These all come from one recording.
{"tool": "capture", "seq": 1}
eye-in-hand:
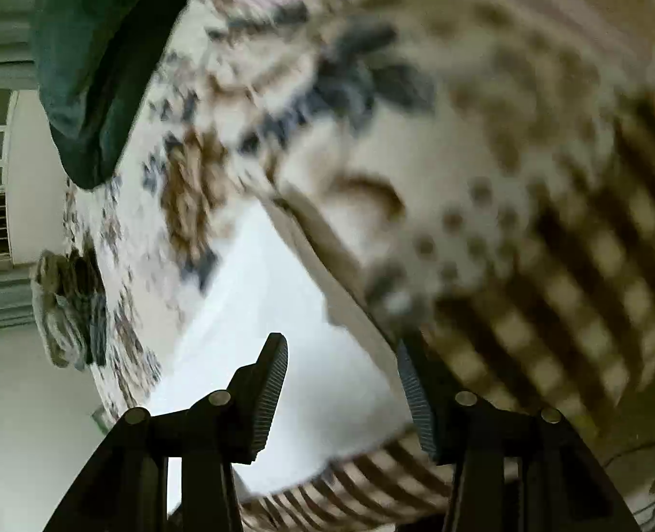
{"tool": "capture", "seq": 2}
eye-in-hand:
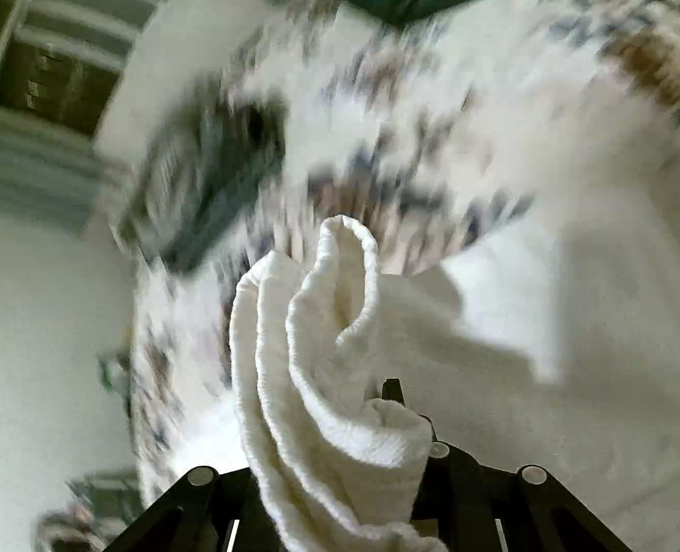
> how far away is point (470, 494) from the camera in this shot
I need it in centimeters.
5.4 centimetres.
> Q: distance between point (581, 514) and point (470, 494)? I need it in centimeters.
2.9 centimetres.
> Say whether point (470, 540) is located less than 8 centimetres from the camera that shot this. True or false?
True.
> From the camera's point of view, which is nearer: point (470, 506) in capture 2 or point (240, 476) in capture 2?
Point (470, 506) in capture 2.
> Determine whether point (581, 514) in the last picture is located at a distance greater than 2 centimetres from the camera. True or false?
True.
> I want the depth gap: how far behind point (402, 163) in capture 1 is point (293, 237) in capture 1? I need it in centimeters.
4.8 centimetres.
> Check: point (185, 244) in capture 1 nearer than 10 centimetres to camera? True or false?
False.
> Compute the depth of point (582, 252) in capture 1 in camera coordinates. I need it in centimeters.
10.3 centimetres.
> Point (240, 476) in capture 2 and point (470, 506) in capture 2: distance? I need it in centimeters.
5.9 centimetres.
